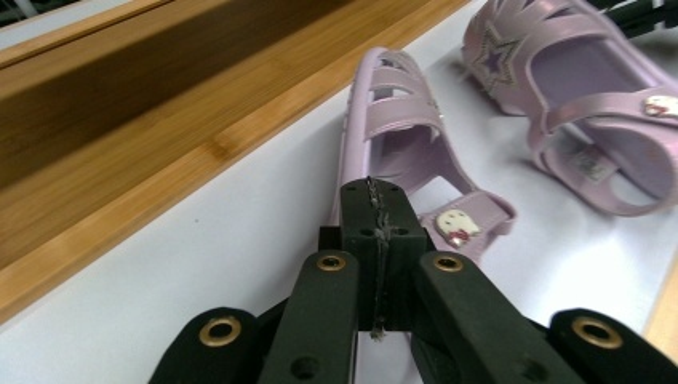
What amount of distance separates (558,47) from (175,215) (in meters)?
0.252

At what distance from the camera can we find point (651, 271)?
0.183 metres

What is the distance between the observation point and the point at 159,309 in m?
0.170

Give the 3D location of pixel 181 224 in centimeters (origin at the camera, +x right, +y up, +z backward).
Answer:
(-9.0, -1.9, -19.8)

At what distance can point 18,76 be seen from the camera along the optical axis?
0.881 ft

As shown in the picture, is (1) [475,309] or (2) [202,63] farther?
(2) [202,63]

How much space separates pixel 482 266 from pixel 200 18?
315 mm

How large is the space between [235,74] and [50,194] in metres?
0.146

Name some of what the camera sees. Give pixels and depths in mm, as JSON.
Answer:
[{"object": "heel strap", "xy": [466, 224], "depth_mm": 115}]

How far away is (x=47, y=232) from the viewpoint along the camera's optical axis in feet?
0.622

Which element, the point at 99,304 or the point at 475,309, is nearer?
the point at 475,309

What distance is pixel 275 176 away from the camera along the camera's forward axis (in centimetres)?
21.8

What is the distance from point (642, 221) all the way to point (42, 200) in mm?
351

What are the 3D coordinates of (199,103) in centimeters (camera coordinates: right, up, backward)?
(-10.2, 6.5, -25.1)

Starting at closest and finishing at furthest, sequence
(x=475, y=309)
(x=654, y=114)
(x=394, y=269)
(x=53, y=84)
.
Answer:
(x=475, y=309)
(x=394, y=269)
(x=654, y=114)
(x=53, y=84)

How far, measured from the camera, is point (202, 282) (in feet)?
0.584

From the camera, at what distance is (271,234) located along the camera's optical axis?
194mm

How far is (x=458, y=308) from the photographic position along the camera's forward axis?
6.1 centimetres
